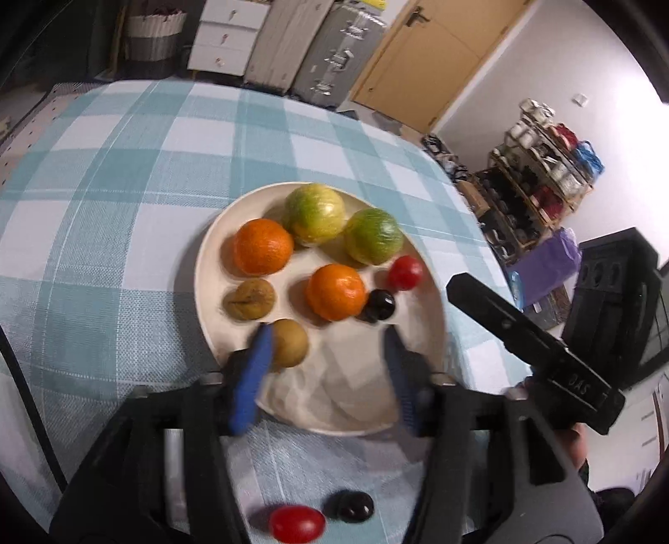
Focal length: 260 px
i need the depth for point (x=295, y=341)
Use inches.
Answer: 6.0
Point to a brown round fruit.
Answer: (x=289, y=343)
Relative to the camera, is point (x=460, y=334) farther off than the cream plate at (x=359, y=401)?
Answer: yes
